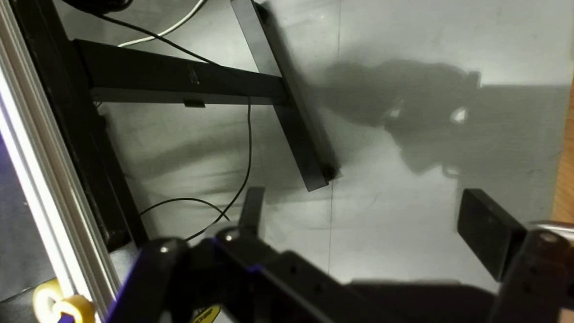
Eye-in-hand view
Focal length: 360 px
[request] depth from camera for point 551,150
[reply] approximately 84.4 cm
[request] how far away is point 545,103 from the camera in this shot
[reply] approximately 83.5 cm
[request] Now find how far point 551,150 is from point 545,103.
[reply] approximately 11.4 cm
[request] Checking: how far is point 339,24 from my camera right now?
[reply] approximately 101.4 cm
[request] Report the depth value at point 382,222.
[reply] approximately 104.3 cm
